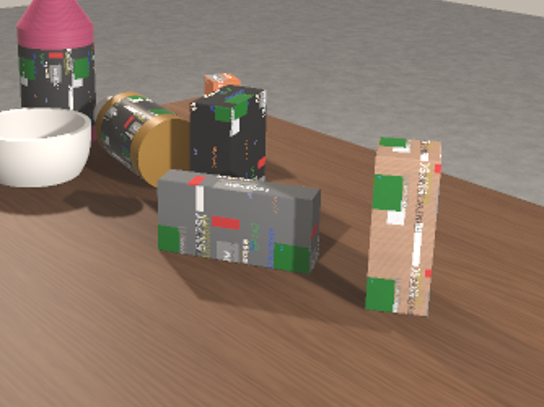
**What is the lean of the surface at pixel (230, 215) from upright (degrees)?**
0

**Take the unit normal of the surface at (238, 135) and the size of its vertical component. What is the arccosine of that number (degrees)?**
90

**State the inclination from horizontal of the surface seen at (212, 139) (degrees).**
90

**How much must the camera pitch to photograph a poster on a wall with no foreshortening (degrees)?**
22

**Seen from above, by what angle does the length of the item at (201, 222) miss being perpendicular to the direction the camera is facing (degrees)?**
16

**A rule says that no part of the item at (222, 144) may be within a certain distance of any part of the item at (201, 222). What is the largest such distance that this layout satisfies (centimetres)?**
7

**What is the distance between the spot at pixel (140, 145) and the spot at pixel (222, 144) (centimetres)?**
7

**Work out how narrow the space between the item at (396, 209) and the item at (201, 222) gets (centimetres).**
4

